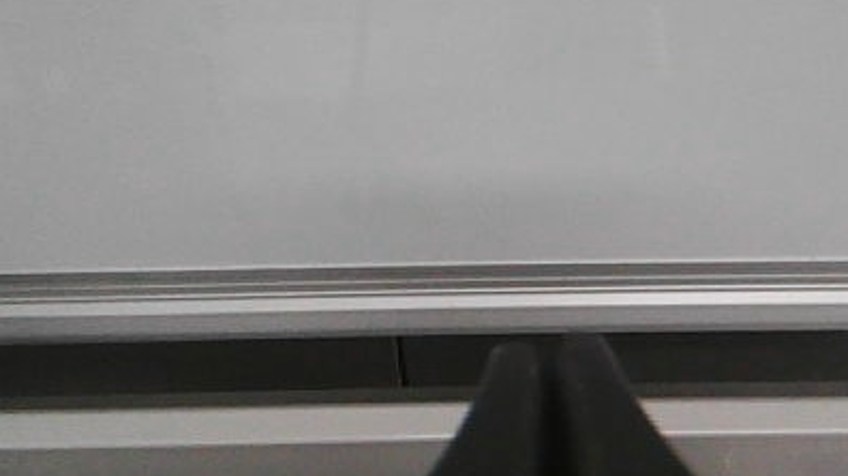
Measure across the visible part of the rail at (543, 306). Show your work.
Real span ≈ 1.7 cm
Edges: (543, 263), (544, 330)
Apparent span = sqrt((544 - 543)^2 + (330 - 263)^2) = 67 px
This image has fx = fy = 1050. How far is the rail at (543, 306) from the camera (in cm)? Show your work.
Distance = focal length * real span / apparent span = 1050 * 1.7 / 67 = 26.6 cm
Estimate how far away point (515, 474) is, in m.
0.084
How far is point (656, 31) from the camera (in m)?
0.230
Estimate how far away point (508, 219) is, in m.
0.255
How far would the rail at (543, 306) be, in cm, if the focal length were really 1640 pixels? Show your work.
Distance = focal length * real span / apparent span = 1640 * 1.7 / 67 = 41.6 cm
